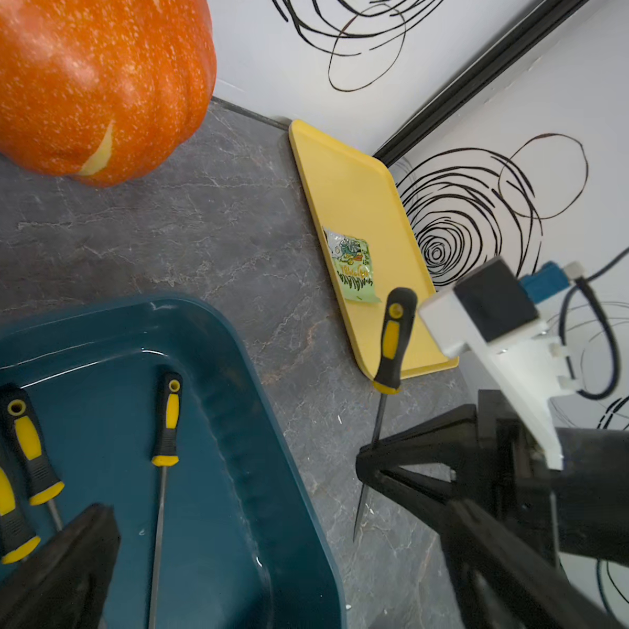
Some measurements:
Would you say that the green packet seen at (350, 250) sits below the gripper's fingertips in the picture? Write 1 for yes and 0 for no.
0
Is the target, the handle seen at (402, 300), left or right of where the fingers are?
right
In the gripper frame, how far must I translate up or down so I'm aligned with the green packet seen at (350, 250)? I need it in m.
0.054m down
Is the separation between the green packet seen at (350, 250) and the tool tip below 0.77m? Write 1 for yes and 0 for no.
1
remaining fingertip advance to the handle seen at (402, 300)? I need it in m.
0.114m
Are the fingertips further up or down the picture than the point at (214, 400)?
down
